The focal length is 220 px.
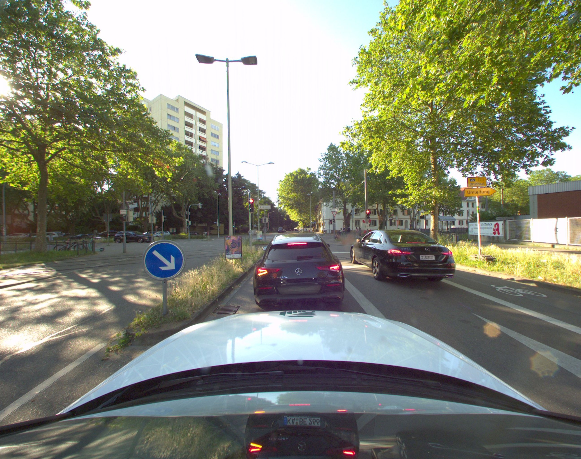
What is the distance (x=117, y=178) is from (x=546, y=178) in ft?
387

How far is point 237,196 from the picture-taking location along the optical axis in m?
60.6

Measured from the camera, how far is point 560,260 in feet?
21.2

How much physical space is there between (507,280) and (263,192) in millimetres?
65674

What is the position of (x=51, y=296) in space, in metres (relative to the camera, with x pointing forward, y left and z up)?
(5.57, 6.23, -1.72)

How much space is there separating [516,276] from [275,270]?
24.2 feet

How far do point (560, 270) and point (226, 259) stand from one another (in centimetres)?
1063

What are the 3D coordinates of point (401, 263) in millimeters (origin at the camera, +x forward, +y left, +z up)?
(5320, -2605, -864)

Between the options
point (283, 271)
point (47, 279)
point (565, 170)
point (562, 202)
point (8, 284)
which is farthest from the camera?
point (565, 170)

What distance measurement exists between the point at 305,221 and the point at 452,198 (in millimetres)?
49831

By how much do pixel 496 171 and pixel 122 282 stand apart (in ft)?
74.6

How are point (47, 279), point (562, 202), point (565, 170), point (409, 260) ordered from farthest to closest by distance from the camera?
point (565, 170)
point (562, 202)
point (47, 279)
point (409, 260)

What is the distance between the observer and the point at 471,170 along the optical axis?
17711 millimetres

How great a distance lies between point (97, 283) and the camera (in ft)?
22.2

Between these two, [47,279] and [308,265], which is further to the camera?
[47,279]

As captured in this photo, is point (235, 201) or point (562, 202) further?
point (235, 201)

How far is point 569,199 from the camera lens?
1853cm

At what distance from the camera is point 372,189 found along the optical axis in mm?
33292

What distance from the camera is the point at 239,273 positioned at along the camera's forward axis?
685 cm

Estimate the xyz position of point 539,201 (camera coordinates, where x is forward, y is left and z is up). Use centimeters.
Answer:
(2004, -2261, 240)

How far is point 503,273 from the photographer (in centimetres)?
682

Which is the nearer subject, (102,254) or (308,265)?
(308,265)

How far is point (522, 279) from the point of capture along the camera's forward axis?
20.2 feet
